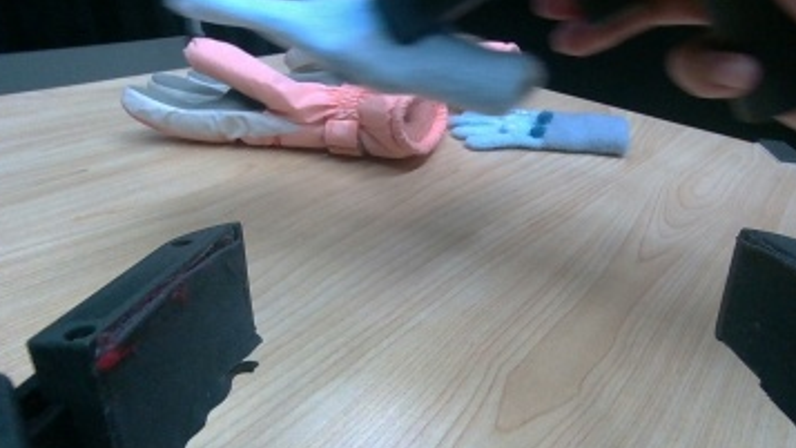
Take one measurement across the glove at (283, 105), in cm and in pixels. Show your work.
True size ≈ 20.4 cm
Endpoints: (151, 79), (440, 137)
Size in pixels = √((440 - 151)² + (137 - 79)²) = 295 px
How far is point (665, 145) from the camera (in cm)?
38.2
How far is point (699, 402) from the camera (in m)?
0.17
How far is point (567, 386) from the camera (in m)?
0.17
